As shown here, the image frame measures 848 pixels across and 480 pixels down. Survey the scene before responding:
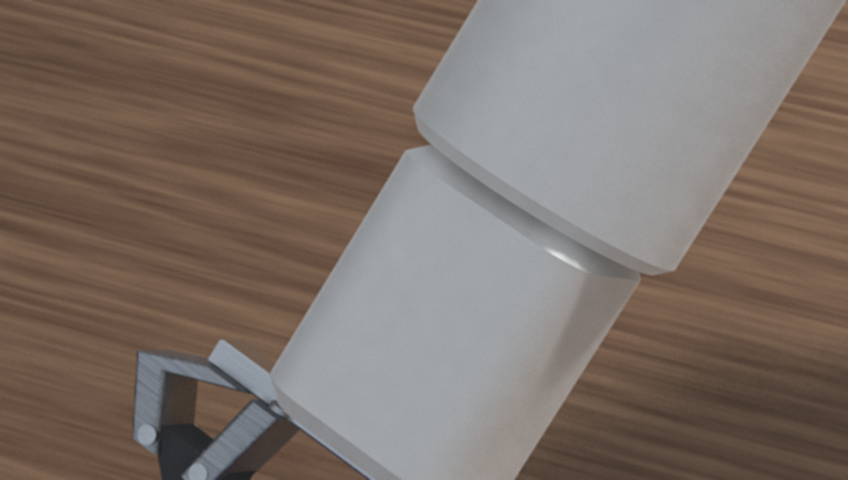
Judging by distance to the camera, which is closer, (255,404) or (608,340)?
(255,404)

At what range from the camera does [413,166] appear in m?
0.45

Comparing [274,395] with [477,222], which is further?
[274,395]

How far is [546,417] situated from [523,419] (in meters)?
0.02

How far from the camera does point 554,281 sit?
0.44 meters

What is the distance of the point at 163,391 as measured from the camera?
49.0cm

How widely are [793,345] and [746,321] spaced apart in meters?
0.02

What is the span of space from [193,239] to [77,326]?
0.05 m

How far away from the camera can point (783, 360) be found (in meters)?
0.68

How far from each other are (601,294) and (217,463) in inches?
3.63

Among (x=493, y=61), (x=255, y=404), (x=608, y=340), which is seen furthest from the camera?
(x=608, y=340)

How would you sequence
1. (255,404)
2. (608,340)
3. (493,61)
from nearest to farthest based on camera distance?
(493,61)
(255,404)
(608,340)

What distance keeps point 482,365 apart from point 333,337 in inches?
1.27

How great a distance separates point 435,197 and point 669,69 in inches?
2.12

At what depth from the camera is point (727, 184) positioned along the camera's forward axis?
1.510ft

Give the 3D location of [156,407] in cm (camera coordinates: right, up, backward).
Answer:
(-5.9, -3.7, -49.0)

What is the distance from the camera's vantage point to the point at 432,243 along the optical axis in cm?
44.9

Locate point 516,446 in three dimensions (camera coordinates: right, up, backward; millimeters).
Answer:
(20, -44, -474)

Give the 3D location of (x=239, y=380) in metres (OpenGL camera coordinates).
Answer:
(-0.040, -0.031, -0.487)

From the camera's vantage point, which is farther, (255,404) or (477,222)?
(255,404)

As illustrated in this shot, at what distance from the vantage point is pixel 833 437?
65.4cm

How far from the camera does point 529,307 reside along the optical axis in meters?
0.44

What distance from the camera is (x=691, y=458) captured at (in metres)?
0.65
